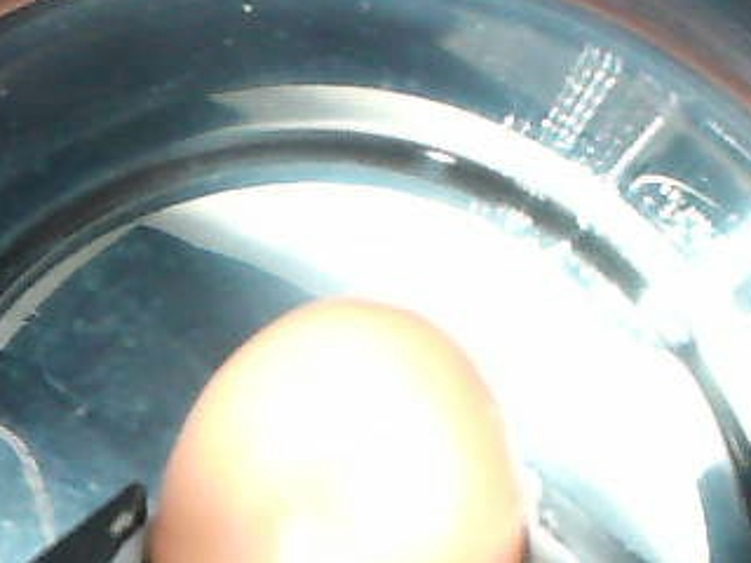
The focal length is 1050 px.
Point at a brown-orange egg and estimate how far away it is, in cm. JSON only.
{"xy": [336, 545], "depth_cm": 11.0}
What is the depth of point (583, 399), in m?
0.169
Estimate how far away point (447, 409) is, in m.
0.119
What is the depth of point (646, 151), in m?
0.157
